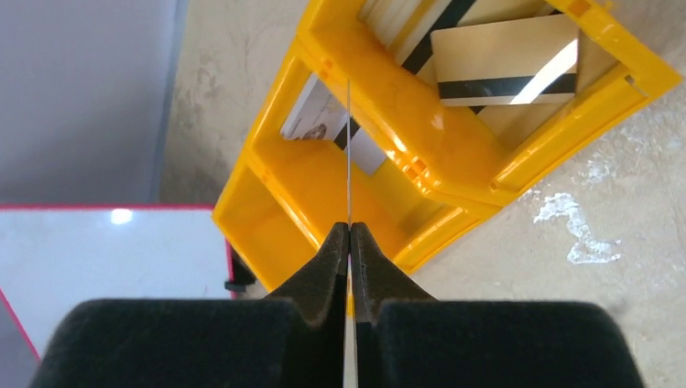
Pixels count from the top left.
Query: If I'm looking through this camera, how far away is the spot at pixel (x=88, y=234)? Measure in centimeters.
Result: The camera is 49.7 cm from the spot at pixel (x=88, y=234).
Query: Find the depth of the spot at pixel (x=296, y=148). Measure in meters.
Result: Roughly 0.357 m.
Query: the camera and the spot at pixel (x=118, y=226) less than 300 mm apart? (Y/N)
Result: N
